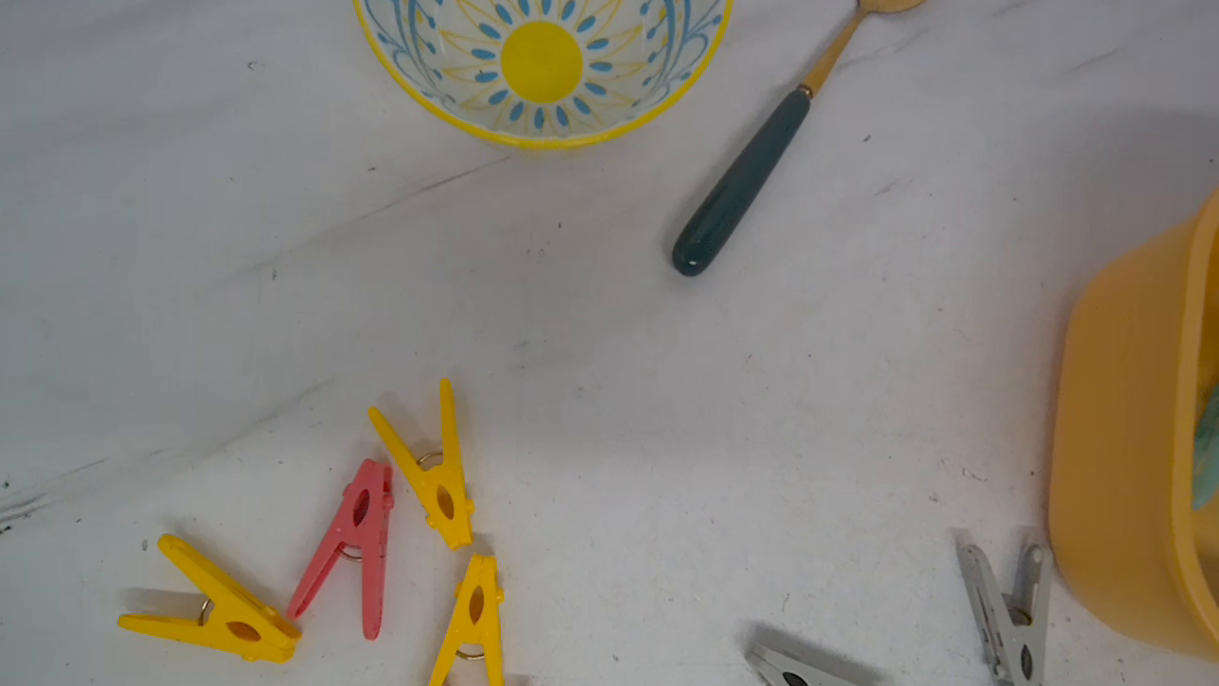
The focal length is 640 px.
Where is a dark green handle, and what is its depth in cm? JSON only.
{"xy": [715, 217], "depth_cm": 23.7}
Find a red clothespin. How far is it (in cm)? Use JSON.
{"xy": [363, 520], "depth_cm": 21.3}
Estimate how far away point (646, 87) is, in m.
0.23
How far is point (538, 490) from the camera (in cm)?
23.1
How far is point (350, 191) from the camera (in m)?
0.24
